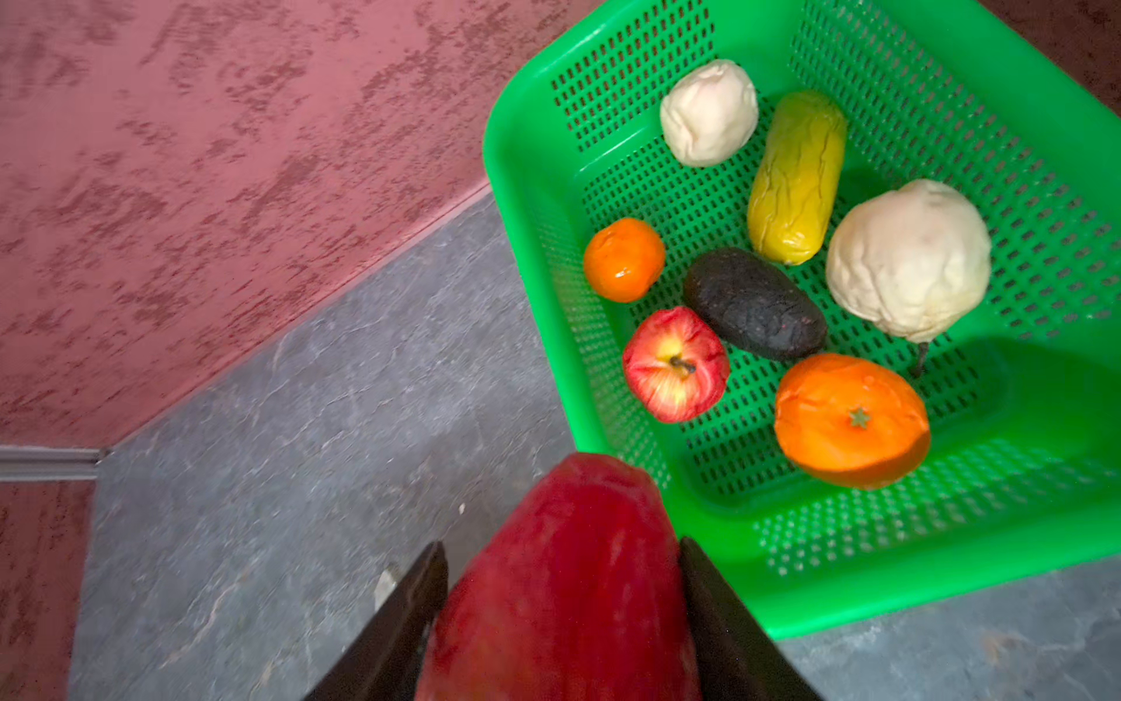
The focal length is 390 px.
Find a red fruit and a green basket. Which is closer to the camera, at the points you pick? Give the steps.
Red fruit: pixel (675, 358), depth: about 24.0 cm
Green basket: pixel (963, 110), depth: about 20.1 cm
Depths: 20.1 < 24.0
Closer to the camera: green basket
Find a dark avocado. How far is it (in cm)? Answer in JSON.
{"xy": [756, 310], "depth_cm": 23.8}
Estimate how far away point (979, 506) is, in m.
0.17
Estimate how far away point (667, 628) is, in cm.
7.2
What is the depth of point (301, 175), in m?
0.37
